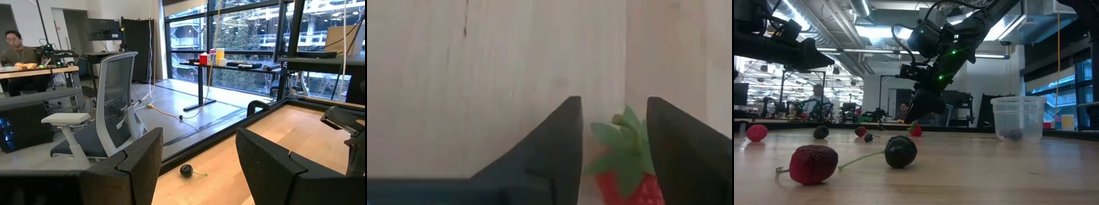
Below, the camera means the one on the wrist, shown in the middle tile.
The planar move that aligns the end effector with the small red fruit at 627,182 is 0.009 m to the right and 0.031 m down.
